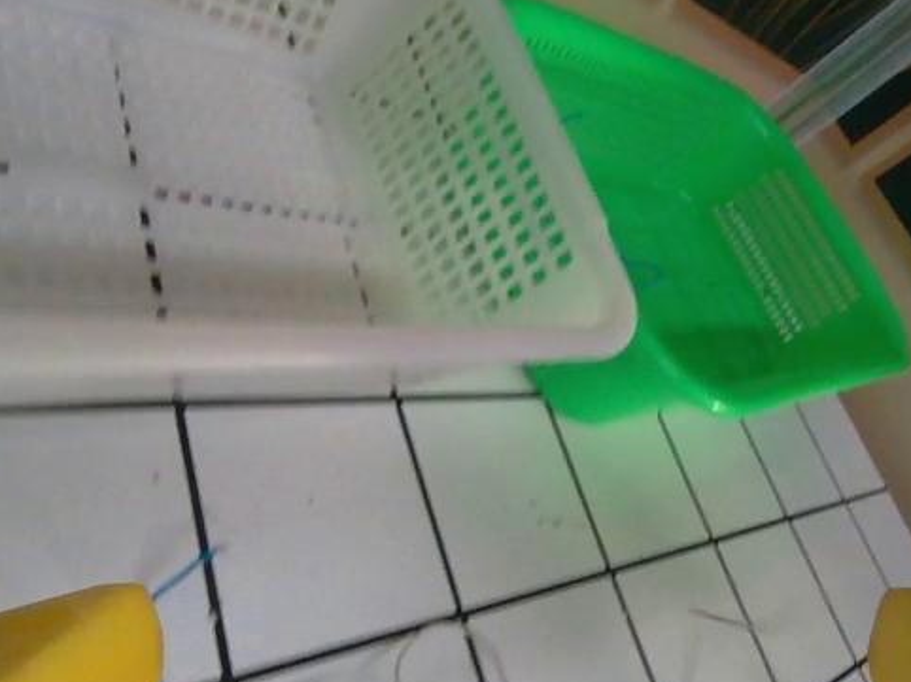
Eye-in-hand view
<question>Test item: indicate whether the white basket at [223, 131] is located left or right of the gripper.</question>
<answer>left</answer>
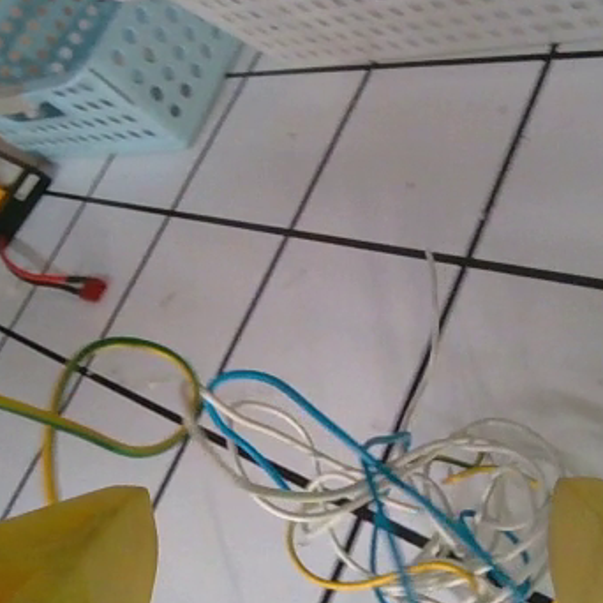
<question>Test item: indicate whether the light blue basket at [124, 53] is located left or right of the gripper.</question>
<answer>left</answer>
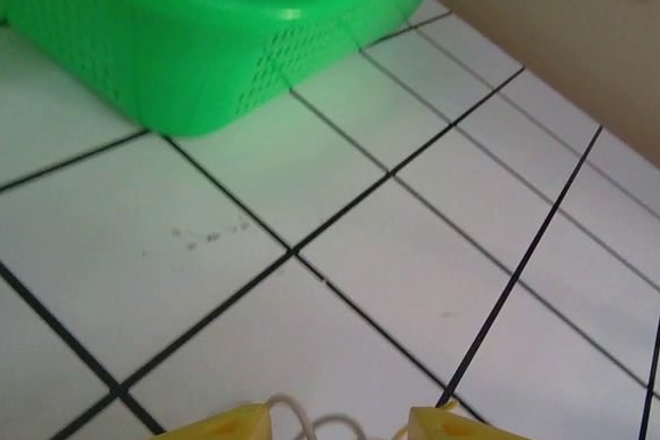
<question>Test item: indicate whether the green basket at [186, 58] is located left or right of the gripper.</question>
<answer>left</answer>
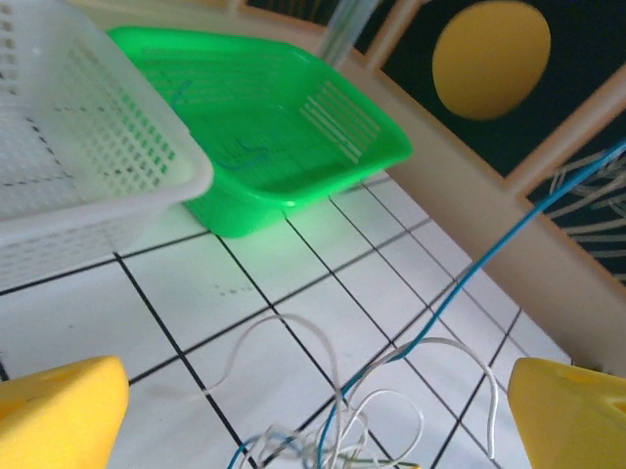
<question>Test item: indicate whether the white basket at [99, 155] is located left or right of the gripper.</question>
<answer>left</answer>
